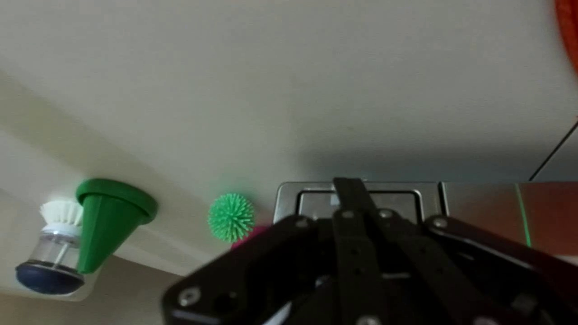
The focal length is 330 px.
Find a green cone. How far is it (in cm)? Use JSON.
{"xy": [119, 206], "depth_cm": 28.6}
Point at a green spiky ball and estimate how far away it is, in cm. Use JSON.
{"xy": [231, 222], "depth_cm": 25.7}
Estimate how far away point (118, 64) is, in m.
0.173
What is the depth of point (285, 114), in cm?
18.6
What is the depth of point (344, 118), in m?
0.182
